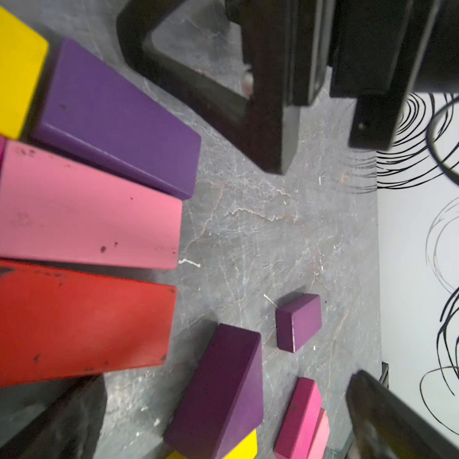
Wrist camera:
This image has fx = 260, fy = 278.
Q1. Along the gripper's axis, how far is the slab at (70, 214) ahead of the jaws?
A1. 10 mm

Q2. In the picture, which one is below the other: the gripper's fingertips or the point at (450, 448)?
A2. the point at (450, 448)

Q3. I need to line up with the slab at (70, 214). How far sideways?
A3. left 46 mm

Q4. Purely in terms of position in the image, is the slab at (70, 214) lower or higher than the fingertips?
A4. higher

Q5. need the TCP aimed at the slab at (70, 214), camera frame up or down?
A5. up

